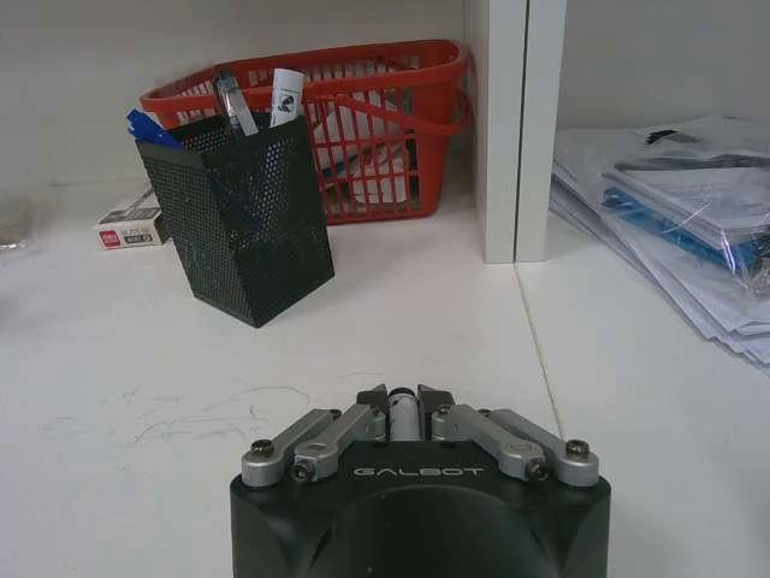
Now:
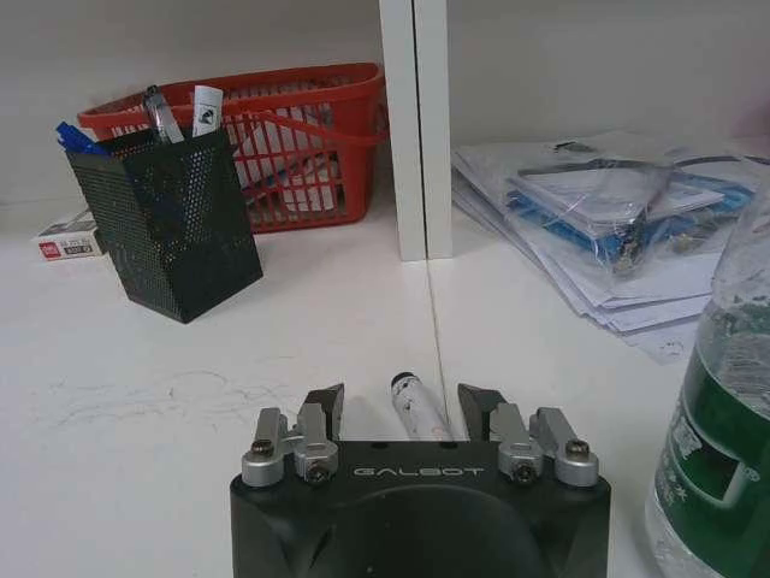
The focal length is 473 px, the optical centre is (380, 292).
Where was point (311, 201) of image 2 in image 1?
[382, 193]
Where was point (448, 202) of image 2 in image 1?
[545, 201]
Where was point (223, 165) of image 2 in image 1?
[301, 158]
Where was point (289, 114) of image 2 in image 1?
[366, 99]
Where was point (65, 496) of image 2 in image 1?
[147, 528]
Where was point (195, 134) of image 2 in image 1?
[273, 123]
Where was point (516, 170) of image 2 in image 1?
[613, 163]
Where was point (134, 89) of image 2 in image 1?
[196, 67]
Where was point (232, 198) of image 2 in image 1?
[310, 194]
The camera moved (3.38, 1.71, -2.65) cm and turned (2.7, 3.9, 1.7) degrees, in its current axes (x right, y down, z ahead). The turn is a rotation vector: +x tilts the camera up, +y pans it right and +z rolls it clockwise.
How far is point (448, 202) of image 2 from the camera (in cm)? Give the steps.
Same point in image 1: (545, 201)
Lens distortion: small
Corrected for the turn = (545, 201) rotated by (-2.7, -3.9, -1.7) degrees = (506, 221)
Shift in x = 506 - 448 = 58 px
Pixels from centre = 506 - 380 = 126 px
Depth = (focal length * move right - pixels from centre * move ahead) / shift = (473 * 3.38 - 126 * (-2.65)) / 58 = (1598.74 - (-333.9)) / 58 = 1932.64 / 58 = 33.3 cm
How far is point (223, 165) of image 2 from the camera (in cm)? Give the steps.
Same point in image 1: (301, 158)
Lens distortion: small
Corrected for the turn = (301, 158) rotated by (-2.7, -3.9, -1.7) degrees = (265, 183)
Shift in x = 265 - 223 = 42 px
Pixels from centre = 265 - 380 = -115 px
Depth = (focal length * move right - pixels from centre * move ahead) / shift = (473 * 3.38 - (-115) * (-2.65)) / 42 = (1598.74 - 304.75) / 42 = 1293.99 / 42 = 30.8 cm
